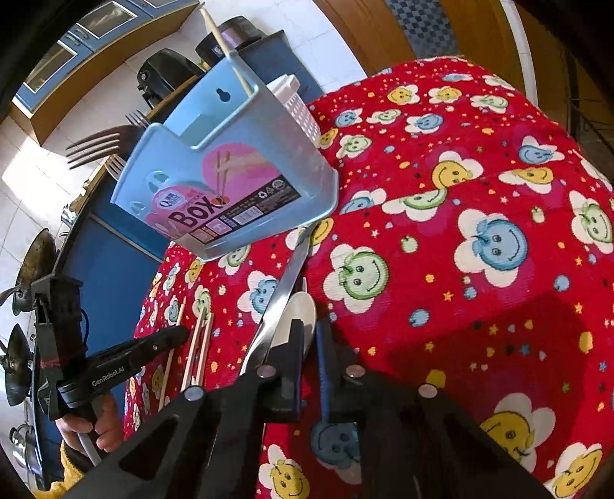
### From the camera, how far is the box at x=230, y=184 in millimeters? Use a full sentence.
From where the picture was taken, the box at x=230, y=184 is about 154 millimetres away.

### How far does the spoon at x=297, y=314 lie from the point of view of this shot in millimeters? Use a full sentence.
From the lens, the spoon at x=297, y=314 is about 129 millimetres away.

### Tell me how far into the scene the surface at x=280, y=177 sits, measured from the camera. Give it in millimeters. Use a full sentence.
From where the picture was taken, the surface at x=280, y=177 is about 152 millimetres away.

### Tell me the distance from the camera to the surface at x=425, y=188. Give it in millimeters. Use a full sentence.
The surface at x=425, y=188 has a depth from the camera of 135 millimetres.

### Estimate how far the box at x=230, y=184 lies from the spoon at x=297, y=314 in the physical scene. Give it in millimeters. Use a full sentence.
The spoon at x=297, y=314 and the box at x=230, y=184 are 102 millimetres apart.

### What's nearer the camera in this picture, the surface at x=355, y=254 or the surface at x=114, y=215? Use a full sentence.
Of the surface at x=355, y=254 and the surface at x=114, y=215, the camera is closer to the surface at x=355, y=254.

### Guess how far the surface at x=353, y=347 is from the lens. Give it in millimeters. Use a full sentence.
From the viewpoint of this photo, the surface at x=353, y=347 is 110 millimetres away.

